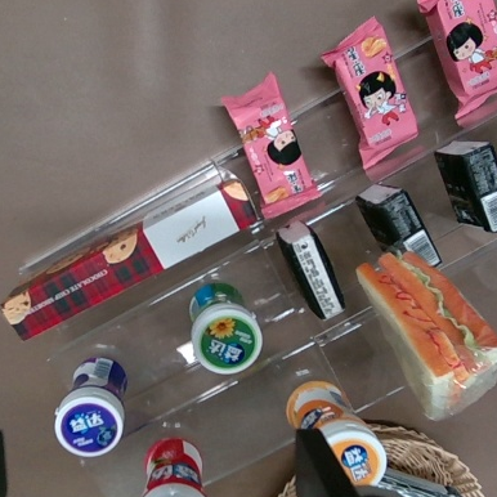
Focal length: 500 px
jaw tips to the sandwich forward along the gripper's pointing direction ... 15.7 centimeters
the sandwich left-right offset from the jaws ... right 17.7 centimeters
